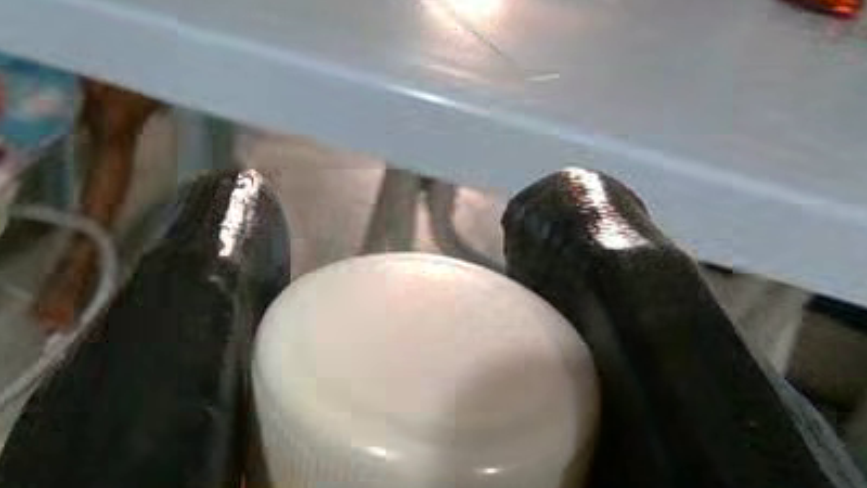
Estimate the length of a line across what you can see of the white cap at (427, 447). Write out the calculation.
Physical size ≈ 2.5 cm
Endpoints: (259, 439), (588, 456)
Apparent size = √((588 - 259)² + (456 - 439)²) = 329 px
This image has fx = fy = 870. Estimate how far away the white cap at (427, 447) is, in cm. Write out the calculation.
Depth = focal length × physical size / apparent size = 870 × 2.5 / 329 = 6.6 cm
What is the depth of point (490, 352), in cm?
7.0
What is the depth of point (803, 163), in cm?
34.8
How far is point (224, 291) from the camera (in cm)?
7.2
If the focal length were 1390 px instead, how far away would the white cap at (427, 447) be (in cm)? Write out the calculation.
Depth = focal length × physical size / apparent size = 1390 × 2.5 / 329 = 10.6 cm
